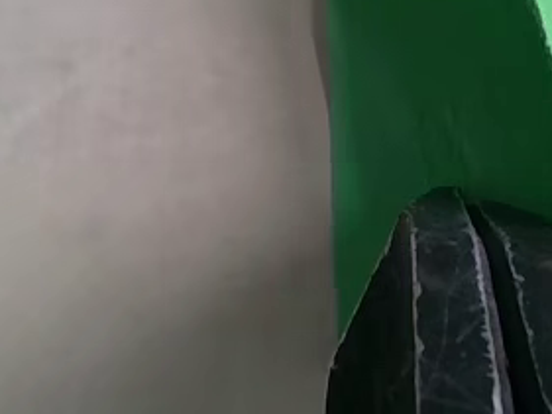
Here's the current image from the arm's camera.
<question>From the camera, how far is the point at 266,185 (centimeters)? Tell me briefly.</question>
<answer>The distance from the camera to the point at 266,185 is 11 cm.</answer>
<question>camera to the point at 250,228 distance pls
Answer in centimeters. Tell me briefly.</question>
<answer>Measured from the camera, the point at 250,228 is 11 cm away.</answer>
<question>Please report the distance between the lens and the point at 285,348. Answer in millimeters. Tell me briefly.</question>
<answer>The distance between the lens and the point at 285,348 is 105 mm.</answer>
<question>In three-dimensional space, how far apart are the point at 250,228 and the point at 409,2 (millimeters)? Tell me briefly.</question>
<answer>Straight-line distance, the point at 250,228 to the point at 409,2: 39 mm.</answer>
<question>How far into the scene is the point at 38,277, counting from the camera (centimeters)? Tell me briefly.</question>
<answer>The range from the camera to the point at 38,277 is 11 cm.</answer>
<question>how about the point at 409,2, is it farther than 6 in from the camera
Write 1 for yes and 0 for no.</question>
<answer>0</answer>
